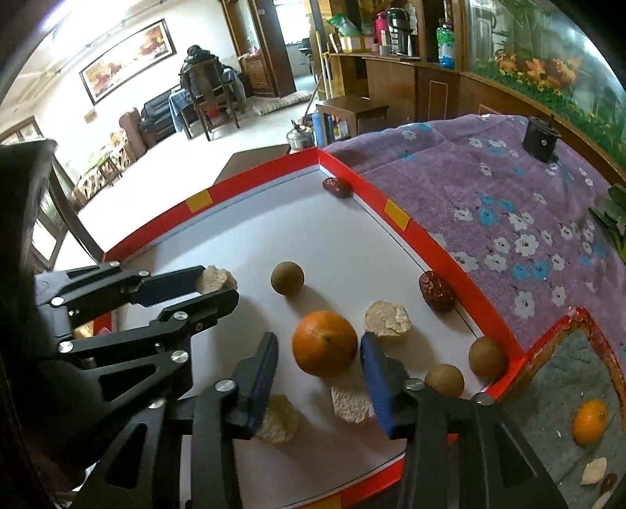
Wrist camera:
[request] Camera-to-wrinkled dark red date at pixel <436, 291> range?
[reply] Depth: 13.7 cm.
[request] I'm trying to tell which is farther from the camera, the round orange fruit at pixel <324, 343> or the brown round fruit at pixel <287, 278>.
[reply] I think the brown round fruit.
[request] Estimate how far from the lens the similar pale chunk at pixel <387, 318> is.
[reply] I'd say 13.0 cm.
